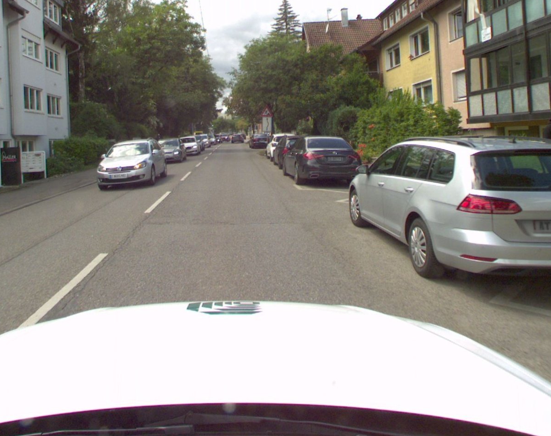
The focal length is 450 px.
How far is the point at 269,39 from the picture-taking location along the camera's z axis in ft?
97.9

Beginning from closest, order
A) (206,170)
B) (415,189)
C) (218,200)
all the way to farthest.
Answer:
(415,189), (218,200), (206,170)

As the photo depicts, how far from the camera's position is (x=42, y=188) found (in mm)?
14223

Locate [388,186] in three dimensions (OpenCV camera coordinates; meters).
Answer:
(1.39, -0.42, 5.95)

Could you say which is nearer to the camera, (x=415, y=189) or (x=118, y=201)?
(x=415, y=189)

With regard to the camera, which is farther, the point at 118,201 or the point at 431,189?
the point at 118,201

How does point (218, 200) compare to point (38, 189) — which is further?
point (38, 189)

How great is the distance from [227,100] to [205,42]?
24.3 meters

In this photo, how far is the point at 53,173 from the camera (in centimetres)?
1910

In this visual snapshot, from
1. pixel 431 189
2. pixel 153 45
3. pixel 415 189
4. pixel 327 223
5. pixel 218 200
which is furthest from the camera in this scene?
pixel 153 45

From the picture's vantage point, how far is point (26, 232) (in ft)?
24.1

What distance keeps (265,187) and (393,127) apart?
7075mm

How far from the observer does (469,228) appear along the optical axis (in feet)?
14.4

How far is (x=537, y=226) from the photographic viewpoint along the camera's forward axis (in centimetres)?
431

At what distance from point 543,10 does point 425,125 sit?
4676mm

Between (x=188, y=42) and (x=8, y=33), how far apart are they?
63.9ft

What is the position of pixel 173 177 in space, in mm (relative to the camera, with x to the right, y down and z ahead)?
(-3771, -1430, 15918)

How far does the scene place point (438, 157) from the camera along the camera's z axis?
5137mm

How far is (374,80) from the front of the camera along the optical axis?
2615cm

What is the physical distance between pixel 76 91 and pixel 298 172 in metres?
27.4

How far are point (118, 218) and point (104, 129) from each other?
22415 millimetres

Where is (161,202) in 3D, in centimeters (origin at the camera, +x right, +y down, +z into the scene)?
(-262, -34, 1003)

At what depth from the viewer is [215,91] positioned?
72.6 m
